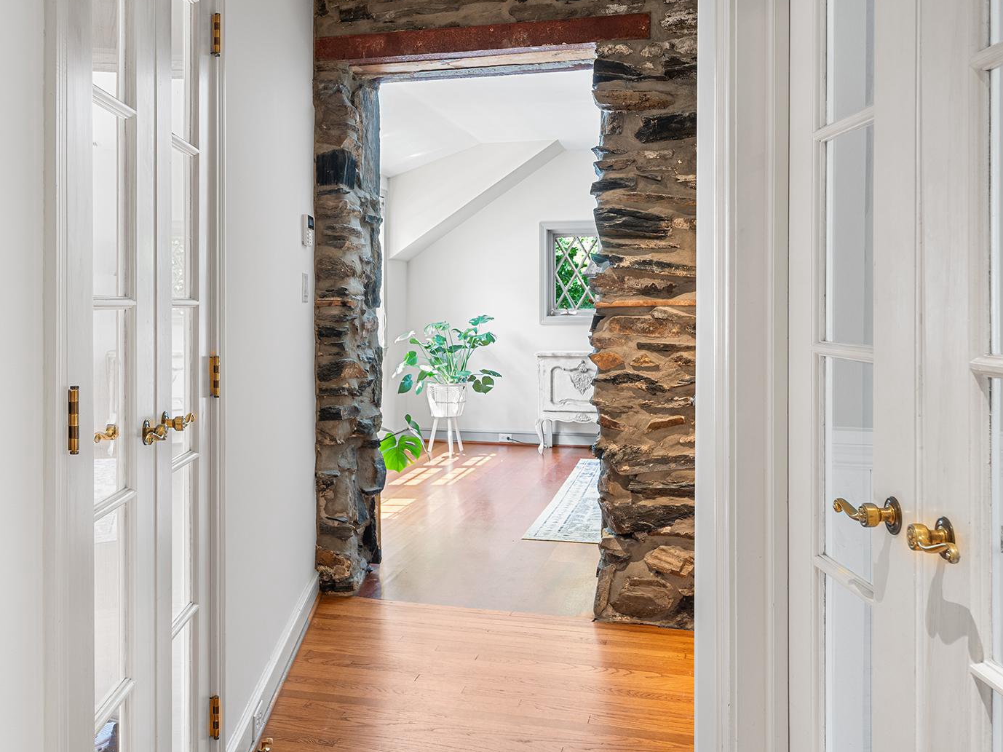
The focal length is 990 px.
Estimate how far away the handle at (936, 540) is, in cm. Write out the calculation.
Edge pixels: (907, 540), (955, 540)
True span ≈ 4.9 cm
Span in pixels = 955 − 907 = 48 px
Distance from the camera = focal length × true span / span in pixels = 990 × 4.9 / 48 = 101.1 cm
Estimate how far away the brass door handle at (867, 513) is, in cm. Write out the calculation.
Edge pixels: (833, 510), (901, 510)
True span ≈ 8.2 cm
Span in pixels = 901 − 833 = 68 px
Distance from the camera = focal length × true span / span in pixels = 990 × 8.2 / 68 = 119.4 cm
